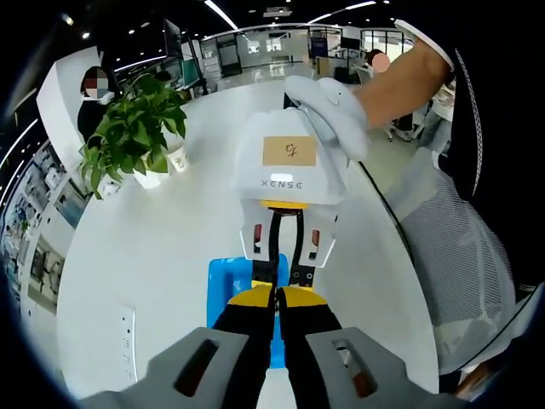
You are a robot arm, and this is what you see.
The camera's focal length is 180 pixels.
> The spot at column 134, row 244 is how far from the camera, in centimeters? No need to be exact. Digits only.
35
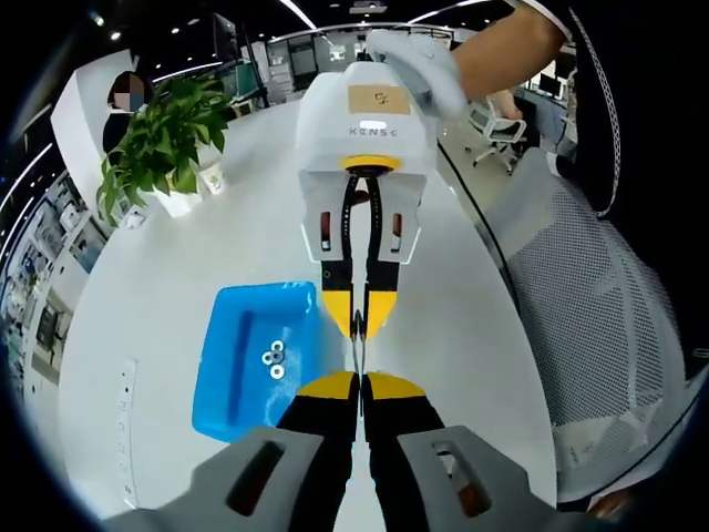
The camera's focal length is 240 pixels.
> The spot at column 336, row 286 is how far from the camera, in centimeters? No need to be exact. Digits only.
16
